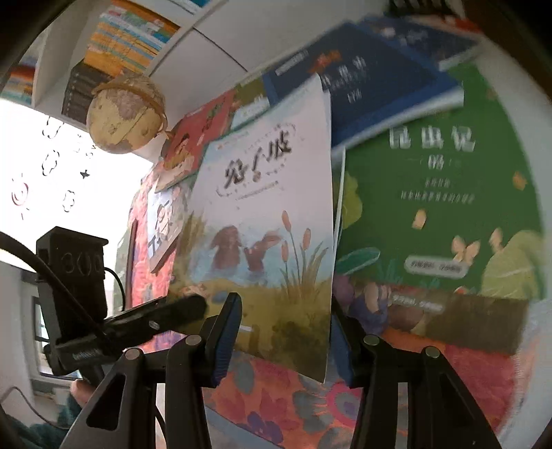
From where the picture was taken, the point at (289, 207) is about 6.1 inches away.
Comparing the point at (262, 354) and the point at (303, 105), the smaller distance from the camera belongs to the point at (262, 354).
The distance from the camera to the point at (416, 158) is 4.3 inches.
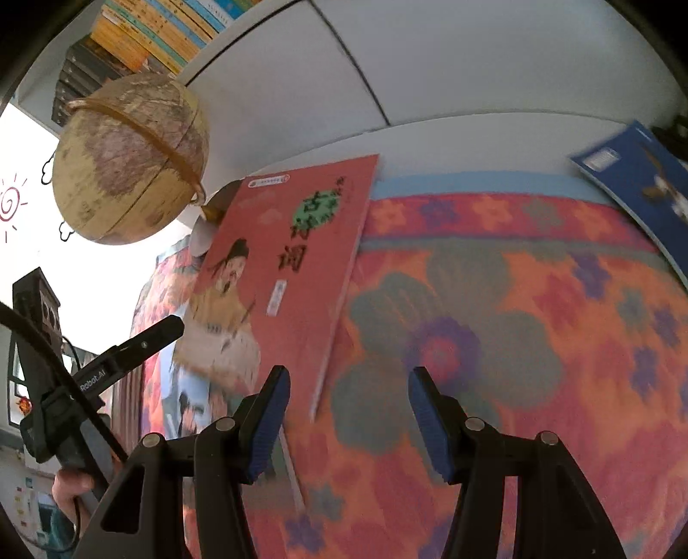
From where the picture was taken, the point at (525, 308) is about 4.6 inches away.
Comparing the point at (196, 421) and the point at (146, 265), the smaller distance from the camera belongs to the point at (196, 421).
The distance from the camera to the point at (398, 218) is 7.1 inches.
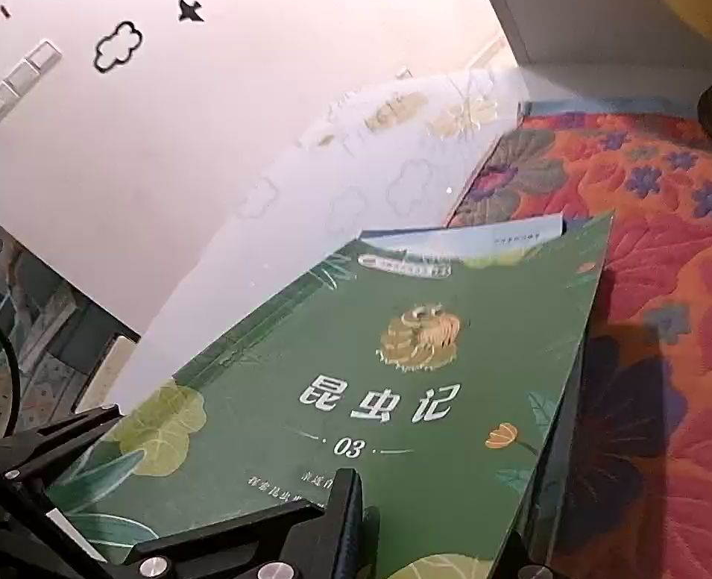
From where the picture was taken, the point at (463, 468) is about 4.6 inches away.
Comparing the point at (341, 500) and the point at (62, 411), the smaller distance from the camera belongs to the point at (341, 500).
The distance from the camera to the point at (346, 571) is 3.2 inches.
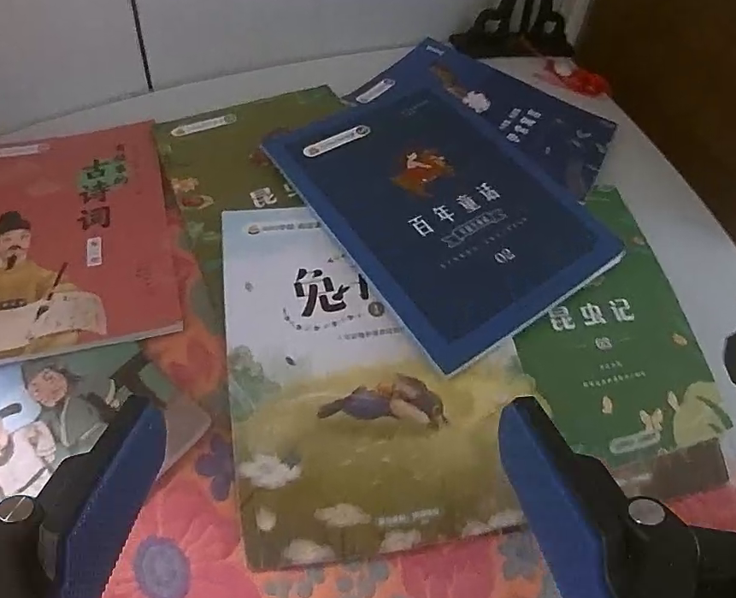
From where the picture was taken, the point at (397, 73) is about 18.8 inches away.
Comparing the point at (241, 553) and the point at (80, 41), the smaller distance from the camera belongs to the point at (241, 553).
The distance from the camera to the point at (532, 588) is 9.5 inches.
